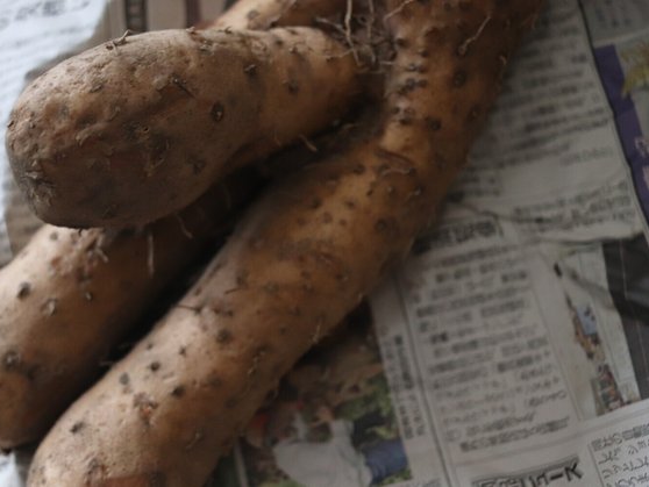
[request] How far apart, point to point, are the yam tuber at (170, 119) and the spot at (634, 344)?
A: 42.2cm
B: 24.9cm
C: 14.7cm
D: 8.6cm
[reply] B
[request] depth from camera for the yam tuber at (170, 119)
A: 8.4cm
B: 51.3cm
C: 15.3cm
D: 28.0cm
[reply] B
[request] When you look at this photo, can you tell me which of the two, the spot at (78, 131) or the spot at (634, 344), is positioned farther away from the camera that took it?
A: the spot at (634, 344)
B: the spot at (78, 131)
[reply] A
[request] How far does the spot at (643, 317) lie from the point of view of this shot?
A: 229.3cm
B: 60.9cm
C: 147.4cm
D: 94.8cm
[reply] B
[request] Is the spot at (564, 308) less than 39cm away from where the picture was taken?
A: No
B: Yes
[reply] A
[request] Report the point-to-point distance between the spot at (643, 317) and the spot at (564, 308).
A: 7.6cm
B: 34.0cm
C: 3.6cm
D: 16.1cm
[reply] C
